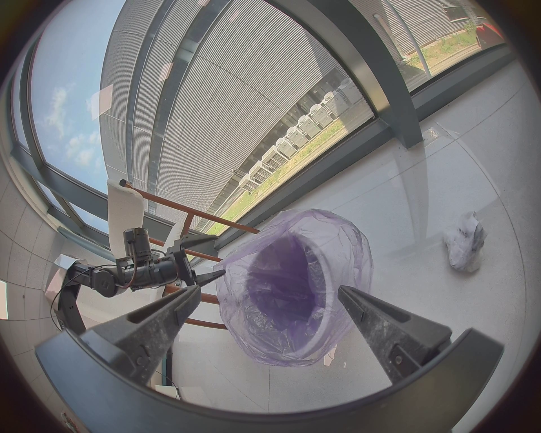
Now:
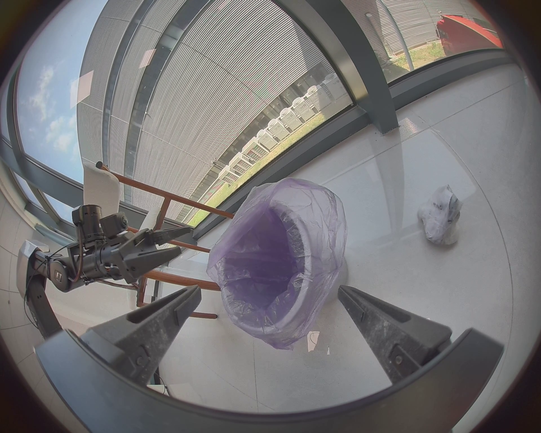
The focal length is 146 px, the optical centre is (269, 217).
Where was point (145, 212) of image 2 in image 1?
[171, 224]
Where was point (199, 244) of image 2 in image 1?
[219, 255]
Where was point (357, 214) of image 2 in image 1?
[381, 237]
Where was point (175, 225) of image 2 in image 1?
[199, 235]
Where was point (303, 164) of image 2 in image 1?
[324, 180]
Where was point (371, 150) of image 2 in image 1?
[396, 167]
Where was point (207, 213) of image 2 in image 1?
[228, 225]
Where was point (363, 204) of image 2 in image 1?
[388, 226]
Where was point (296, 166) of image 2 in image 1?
[318, 182]
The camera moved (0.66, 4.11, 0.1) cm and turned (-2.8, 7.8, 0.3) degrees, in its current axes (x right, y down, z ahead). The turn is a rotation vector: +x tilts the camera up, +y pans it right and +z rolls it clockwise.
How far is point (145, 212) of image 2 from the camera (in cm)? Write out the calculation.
Same point in image 1: (171, 224)
Lens distortion: too large to triangulate
Depth by eye ≈ 96.4 cm
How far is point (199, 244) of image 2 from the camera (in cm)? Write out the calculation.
Same point in image 1: (219, 255)
Lens distortion: small
With the camera's turn undone = (219, 255) rotated by (2.8, -7.8, -0.3) degrees = (197, 250)
Shift in y = 250 − 244 = 6 px, too small to triangulate
Depth by eye ≈ 118.9 cm
